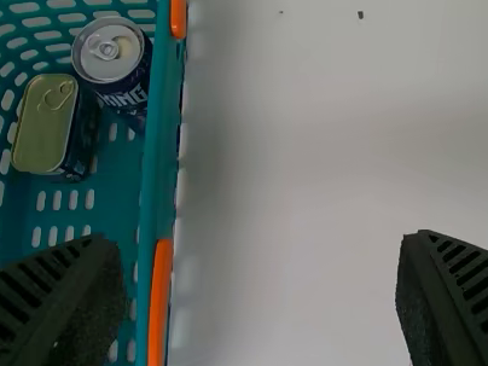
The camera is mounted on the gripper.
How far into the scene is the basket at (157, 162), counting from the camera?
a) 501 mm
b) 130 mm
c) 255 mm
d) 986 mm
c) 255 mm
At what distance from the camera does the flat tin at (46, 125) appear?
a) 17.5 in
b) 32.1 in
a) 17.5 in
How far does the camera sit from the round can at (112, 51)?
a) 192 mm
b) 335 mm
b) 335 mm
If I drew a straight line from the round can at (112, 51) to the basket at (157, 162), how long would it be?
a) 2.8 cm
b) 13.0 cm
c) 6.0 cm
b) 13.0 cm
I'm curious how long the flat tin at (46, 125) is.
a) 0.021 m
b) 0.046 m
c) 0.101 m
c) 0.101 m
